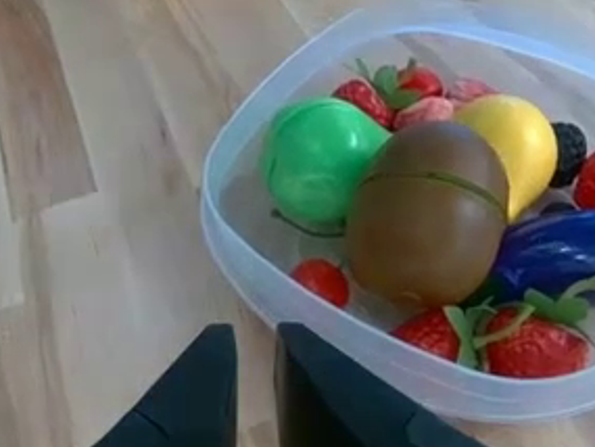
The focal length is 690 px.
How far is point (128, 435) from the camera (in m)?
0.07
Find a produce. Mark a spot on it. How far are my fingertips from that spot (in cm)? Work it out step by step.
Where the fingertips would meet: at (266, 356), depth ≈ 10.9 cm
Produce: at (504, 118), depth ≈ 25.8 cm
Ahead = object depth − fingertip depth = 25.8 − 10.9 = 14.9 cm
Right of the fingertips ≈ 10.5 cm
Down from the fingertips ≈ -6.5 cm
Straight-line distance = √(ahead² + right² + down²) = √(14.9² + 10.5² + (-6.5)²) = 19.4 cm
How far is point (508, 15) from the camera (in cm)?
36.5
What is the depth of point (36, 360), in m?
0.28
